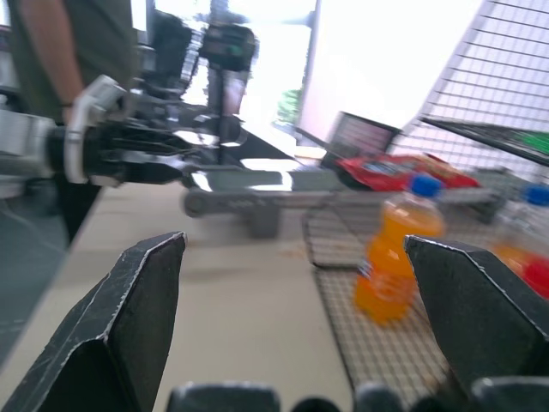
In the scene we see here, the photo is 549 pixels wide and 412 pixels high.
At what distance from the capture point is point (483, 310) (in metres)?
0.070

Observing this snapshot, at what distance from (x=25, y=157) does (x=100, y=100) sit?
3.70 inches

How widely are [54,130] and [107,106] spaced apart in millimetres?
59

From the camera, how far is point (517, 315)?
0.062 m

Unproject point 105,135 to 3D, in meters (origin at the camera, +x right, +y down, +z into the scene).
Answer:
(-0.175, -0.076, 0.359)

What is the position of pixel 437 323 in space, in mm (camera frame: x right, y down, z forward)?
(43, 30, 88)

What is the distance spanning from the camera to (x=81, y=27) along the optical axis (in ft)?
2.892

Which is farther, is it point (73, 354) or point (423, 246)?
point (423, 246)

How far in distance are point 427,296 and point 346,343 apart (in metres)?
0.254

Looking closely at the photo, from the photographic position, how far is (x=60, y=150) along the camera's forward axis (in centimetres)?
34.8

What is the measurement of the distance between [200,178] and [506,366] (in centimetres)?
43.7

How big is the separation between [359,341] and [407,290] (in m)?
0.067

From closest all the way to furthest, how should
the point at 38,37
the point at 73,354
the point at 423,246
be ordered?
the point at 73,354, the point at 423,246, the point at 38,37

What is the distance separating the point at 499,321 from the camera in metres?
0.066

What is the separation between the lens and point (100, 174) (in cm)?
35.8

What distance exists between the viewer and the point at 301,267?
0.424 metres

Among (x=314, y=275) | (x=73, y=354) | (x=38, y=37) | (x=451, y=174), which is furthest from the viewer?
(x=38, y=37)

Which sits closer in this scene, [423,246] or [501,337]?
[501,337]

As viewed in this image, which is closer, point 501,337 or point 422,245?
point 501,337

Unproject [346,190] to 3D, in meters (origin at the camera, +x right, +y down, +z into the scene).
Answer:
(0.112, -0.023, 0.504)

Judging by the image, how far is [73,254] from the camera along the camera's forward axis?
39.2 centimetres

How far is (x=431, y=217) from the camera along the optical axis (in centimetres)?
30.9
